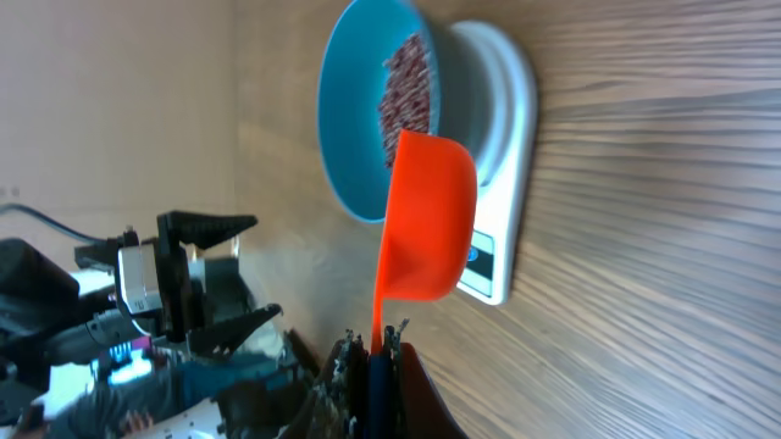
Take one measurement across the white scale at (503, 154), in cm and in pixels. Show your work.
Real size ≈ 21.3 cm
Opposite edges: (492, 26), (500, 303)
Size in pixels = √((500 - 492)² + (303 - 26)²) = 277 px
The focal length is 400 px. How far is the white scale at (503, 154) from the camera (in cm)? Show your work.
Distance from the camera = focal length × real size / size in pixels = 400 × 21.3 / 277 = 30.8 cm
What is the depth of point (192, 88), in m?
0.921
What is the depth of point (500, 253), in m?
0.307
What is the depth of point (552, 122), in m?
0.283
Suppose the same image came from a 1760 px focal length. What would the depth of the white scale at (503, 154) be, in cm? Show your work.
Distance from the camera = focal length × real size / size in pixels = 1760 × 21.3 / 277 = 135.3 cm
